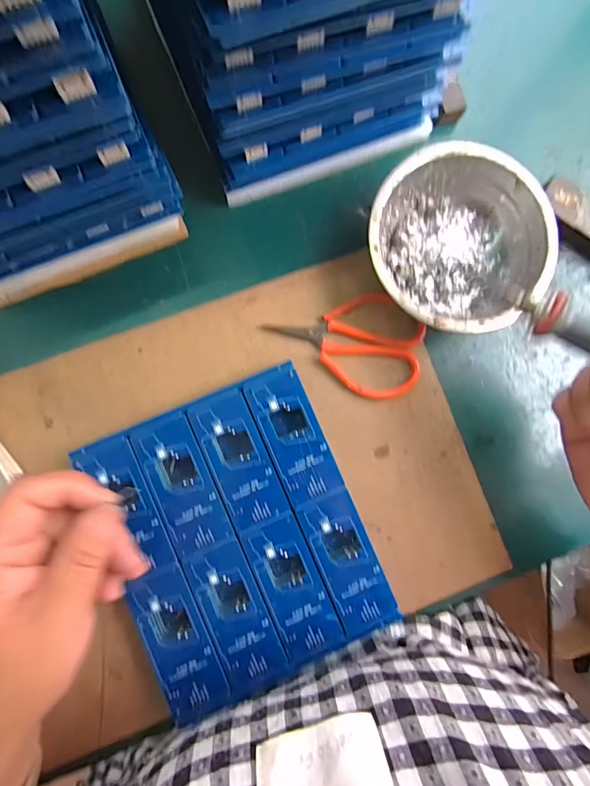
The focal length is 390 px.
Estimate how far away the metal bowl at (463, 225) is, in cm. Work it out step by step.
Endpoints: (463, 140), (463, 334)
Real size ≈ 14.1 cm
Size in the image = 334 - 140 = 194 px
Depth = focal length × real size / size in the image = 390 × 14.1 / 194 = 28.3 cm
